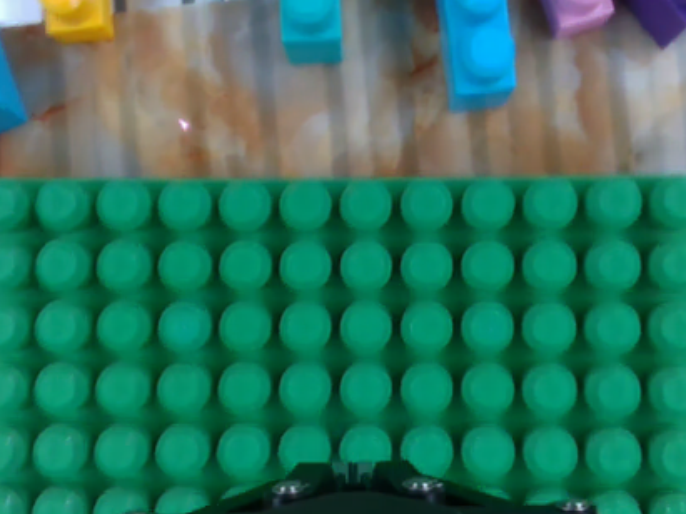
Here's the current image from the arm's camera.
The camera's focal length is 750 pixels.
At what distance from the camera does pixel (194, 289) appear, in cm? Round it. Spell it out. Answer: Forty centimetres.
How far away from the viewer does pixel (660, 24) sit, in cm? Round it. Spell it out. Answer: Forty-two centimetres.
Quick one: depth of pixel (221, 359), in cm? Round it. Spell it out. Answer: Forty centimetres.
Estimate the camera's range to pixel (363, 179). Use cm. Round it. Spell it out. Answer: Forty centimetres.
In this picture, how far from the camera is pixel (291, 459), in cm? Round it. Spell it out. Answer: Thirty-nine centimetres.
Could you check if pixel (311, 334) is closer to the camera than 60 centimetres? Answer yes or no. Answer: Yes.
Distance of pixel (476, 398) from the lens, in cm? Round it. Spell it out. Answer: Thirty-nine centimetres.
